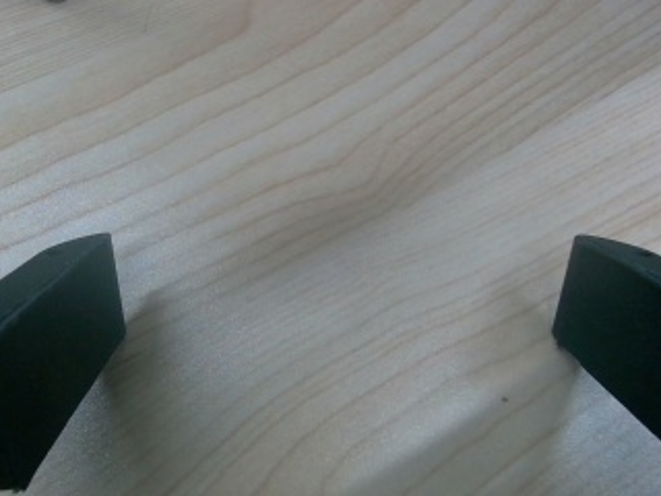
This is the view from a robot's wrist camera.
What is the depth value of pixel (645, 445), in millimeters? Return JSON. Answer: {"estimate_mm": 125}
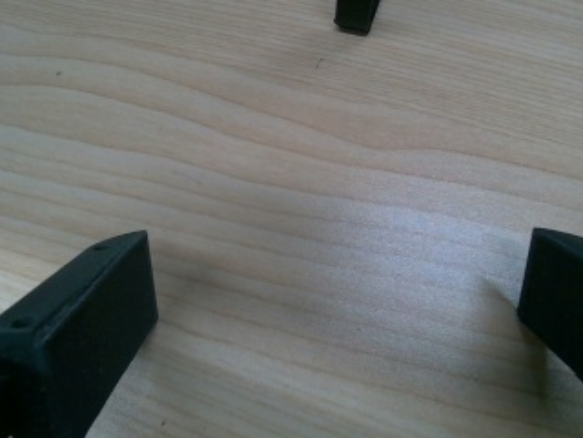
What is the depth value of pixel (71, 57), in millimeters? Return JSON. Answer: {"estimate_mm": 87}
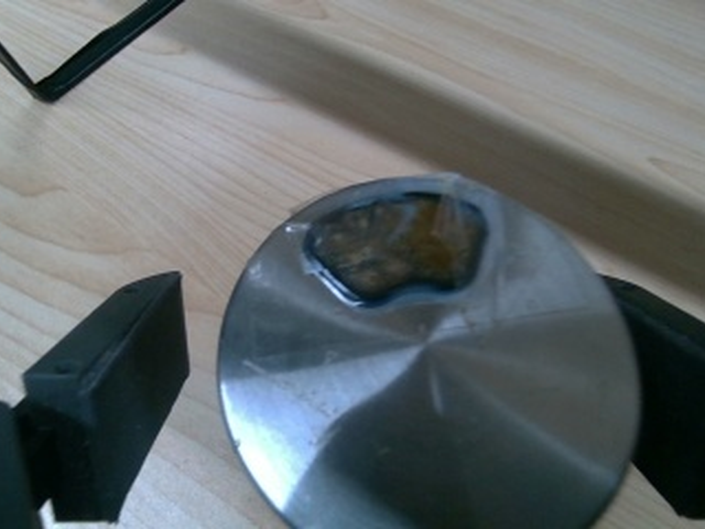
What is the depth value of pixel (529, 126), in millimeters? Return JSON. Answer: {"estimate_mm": 235}
